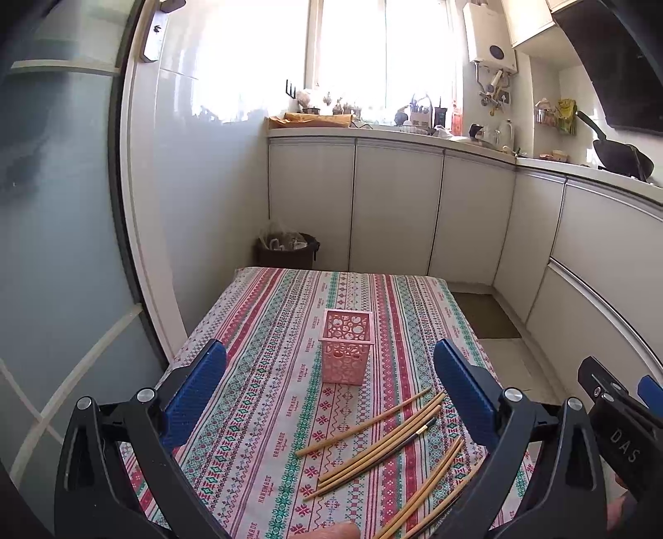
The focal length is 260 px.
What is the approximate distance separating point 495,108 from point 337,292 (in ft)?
5.382

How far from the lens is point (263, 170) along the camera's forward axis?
1099 millimetres

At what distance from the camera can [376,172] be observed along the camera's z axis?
1.037 metres

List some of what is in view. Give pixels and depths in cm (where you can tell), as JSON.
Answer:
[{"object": "pink perforated square holder", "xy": [346, 346], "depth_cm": 34.4}, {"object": "dark waste bin", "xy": [286, 256], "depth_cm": 98.5}, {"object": "glass door", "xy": [54, 249]}, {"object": "striped tablecloth", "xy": [265, 332], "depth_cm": 48.9}]

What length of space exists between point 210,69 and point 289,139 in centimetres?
52.2

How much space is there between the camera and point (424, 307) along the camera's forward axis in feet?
1.923

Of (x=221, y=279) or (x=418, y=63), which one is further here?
(x=418, y=63)

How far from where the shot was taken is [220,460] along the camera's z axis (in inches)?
9.28

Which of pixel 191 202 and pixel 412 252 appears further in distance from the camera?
pixel 412 252

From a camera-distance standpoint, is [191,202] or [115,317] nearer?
[115,317]

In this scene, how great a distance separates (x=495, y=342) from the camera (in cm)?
89.9

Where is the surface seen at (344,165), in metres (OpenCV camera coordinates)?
(0.057, -0.461, 1.046)

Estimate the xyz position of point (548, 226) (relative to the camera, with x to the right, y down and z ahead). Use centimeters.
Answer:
(80.8, -16.7, 68.1)

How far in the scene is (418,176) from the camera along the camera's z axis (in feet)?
3.321

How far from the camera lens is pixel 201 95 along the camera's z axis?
1.842ft

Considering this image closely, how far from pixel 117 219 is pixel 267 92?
1007 mm

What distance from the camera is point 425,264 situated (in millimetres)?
1175

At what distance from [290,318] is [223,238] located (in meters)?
0.496
